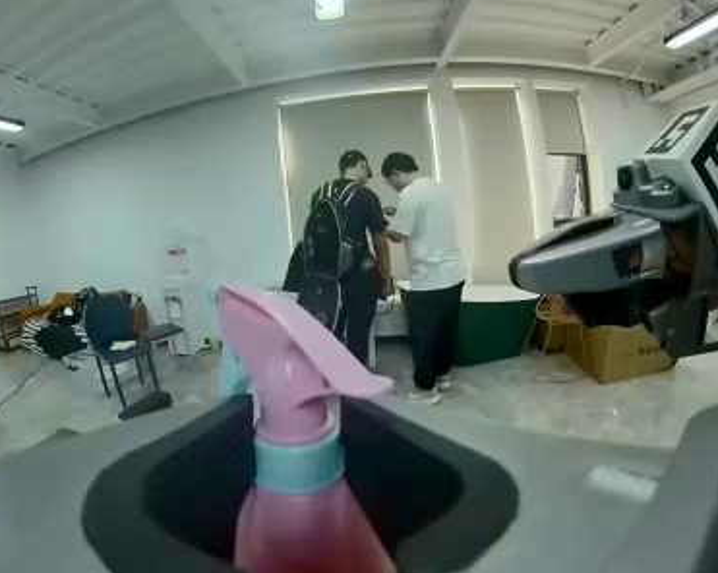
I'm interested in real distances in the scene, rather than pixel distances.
The spot at pixel (180, 301) and the spot at pixel (192, 134) are 176 cm apart.
From the viewpoint of this photo, the spot at pixel (475, 113) is 265 cm away.
Measured from the camera, the spot at pixel (204, 252) is 273 cm away.
From the lens, the spot at pixel (76, 132) is about 216 cm away.
